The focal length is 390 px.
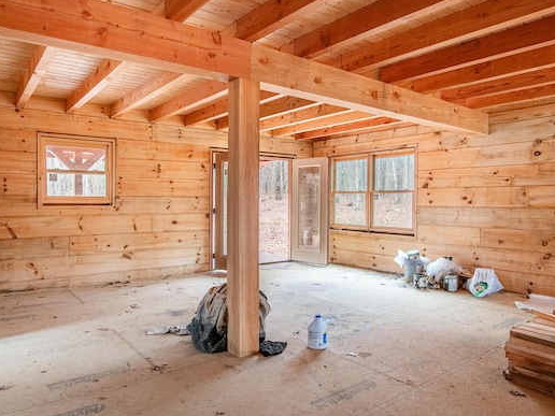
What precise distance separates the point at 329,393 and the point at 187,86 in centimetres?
357

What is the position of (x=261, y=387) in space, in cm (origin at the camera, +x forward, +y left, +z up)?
(247, 10, -113)

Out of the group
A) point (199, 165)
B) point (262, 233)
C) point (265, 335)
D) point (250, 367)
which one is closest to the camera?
point (250, 367)

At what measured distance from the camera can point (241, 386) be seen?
8.14 ft

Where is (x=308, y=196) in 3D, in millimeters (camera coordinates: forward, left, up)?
(7320, -562, 218)

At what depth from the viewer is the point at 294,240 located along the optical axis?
7.45m

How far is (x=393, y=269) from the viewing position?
635cm

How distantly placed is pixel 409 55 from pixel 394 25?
2.02ft

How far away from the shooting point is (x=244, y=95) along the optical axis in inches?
114

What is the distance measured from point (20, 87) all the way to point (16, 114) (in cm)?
67

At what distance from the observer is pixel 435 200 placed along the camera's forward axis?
19.3ft

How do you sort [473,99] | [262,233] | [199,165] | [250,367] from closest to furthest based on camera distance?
[250,367], [473,99], [199,165], [262,233]

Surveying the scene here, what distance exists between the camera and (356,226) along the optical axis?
7.00 metres

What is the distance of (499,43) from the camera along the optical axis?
316cm

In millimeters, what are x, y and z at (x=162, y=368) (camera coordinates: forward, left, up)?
(2729, 801, -1119)

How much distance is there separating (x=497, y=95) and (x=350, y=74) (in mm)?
2188

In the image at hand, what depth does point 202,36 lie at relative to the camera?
2.70 meters

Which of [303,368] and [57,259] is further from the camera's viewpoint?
[57,259]

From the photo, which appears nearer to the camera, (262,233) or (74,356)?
(74,356)

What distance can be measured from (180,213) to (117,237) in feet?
3.26

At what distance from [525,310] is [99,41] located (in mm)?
4712

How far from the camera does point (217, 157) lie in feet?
21.1

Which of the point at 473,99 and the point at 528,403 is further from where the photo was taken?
the point at 473,99
